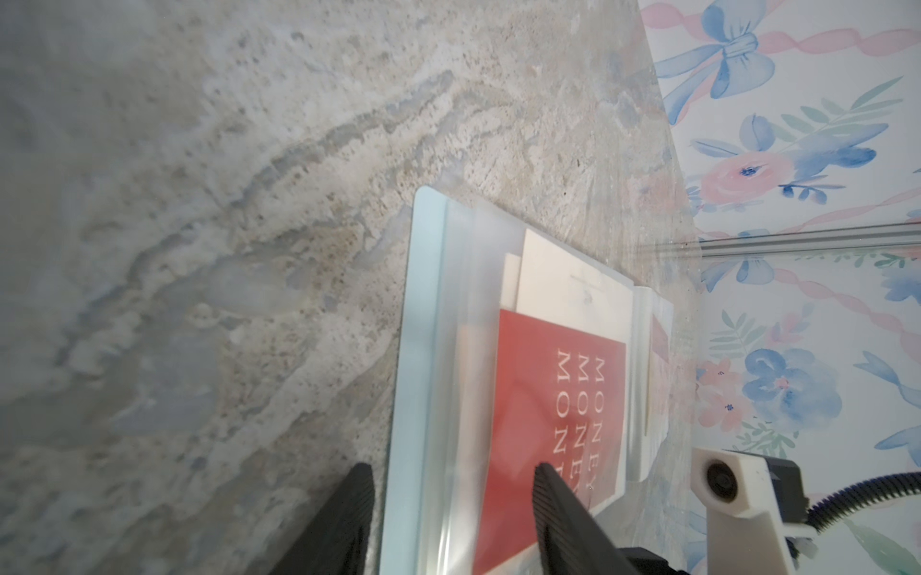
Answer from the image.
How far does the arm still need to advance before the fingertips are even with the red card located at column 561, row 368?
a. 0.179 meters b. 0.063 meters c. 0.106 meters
b

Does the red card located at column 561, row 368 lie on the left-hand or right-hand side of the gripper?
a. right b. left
a

